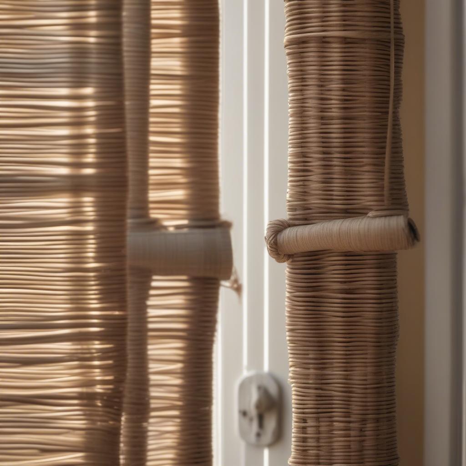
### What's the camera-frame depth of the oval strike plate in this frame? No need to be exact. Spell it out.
Eighty-five centimetres

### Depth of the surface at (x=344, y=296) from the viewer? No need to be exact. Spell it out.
Seventy-five centimetres

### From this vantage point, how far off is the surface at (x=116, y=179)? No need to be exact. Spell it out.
Seventy-five centimetres

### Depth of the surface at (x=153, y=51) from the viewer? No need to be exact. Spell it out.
Eighty centimetres

